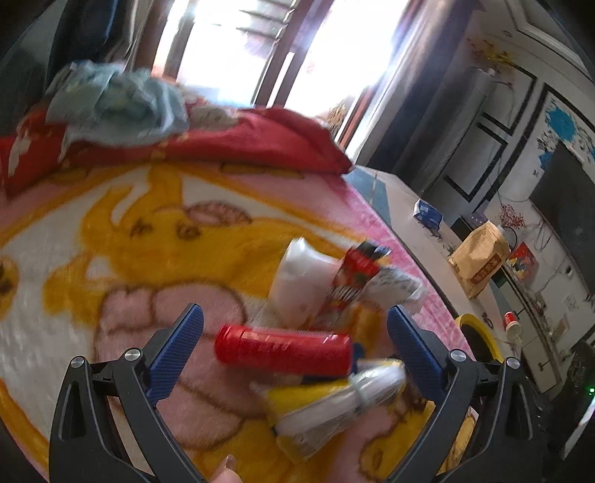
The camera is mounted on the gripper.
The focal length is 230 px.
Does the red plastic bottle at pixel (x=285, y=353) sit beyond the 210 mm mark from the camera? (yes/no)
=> no
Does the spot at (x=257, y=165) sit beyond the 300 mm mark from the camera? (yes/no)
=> yes
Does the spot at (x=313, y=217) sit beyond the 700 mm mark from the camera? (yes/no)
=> no
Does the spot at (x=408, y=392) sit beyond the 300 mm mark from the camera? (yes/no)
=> no
